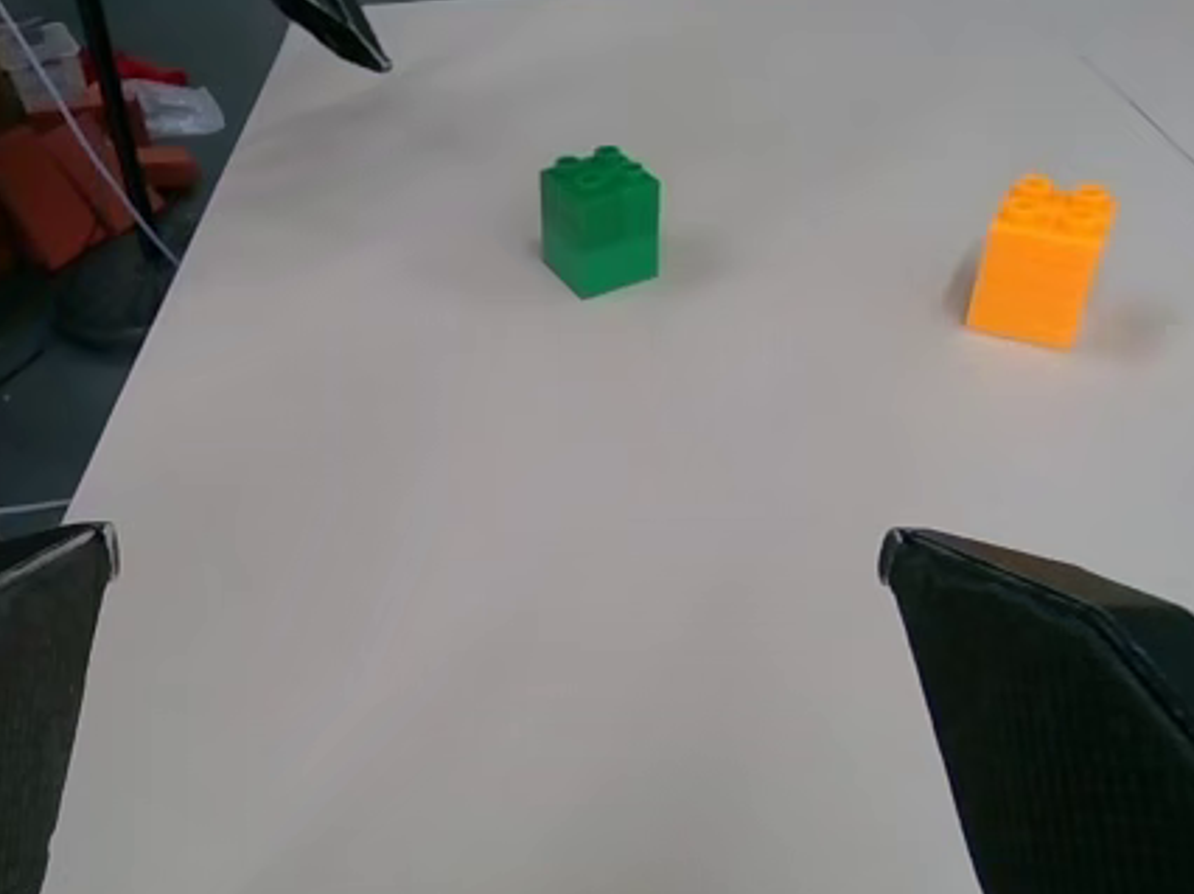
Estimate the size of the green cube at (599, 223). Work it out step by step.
Actual size ≈ 4.9 cm
Edges: (599, 149), (599, 292)
Size in the image = 292 - 149 = 143 px
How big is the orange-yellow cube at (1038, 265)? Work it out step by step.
Actual size ≈ 4.7 cm
Edges: (1016, 338), (1062, 191)
Size in the image = sqrt((1062 - 1016)^2 + (338 - 191)^2) = 154 px
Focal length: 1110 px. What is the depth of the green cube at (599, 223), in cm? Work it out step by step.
Depth = focal length * actual size / size in the image = 1110 * 4.9 / 143 = 38.0 cm
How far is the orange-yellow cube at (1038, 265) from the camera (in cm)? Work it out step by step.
Depth = focal length * actual size / size in the image = 1110 * 4.7 / 154 = 33.9 cm
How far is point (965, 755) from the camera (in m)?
0.088
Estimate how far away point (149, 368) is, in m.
0.379
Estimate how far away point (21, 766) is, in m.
0.079
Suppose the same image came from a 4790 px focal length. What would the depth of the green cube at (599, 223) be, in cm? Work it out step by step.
Depth = focal length * actual size / size in the image = 4790 * 4.9 / 143 = 164.1 cm
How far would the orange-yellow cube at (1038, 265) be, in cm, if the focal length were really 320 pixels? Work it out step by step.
Depth = focal length * actual size / size in the image = 320 * 4.7 / 154 = 9.8 cm
